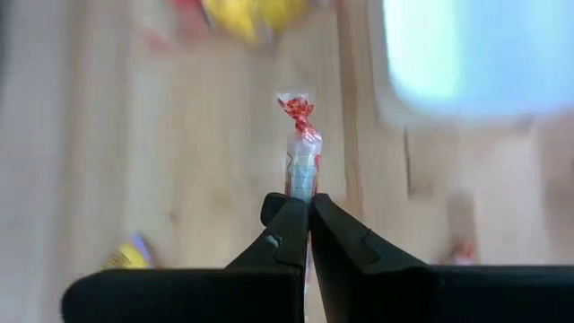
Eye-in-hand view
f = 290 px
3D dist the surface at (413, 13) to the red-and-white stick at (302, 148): 189 mm
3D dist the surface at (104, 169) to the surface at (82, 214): 42 mm
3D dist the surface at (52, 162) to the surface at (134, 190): 85 mm
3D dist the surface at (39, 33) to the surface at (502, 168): 413 mm
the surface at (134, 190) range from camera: 240 mm
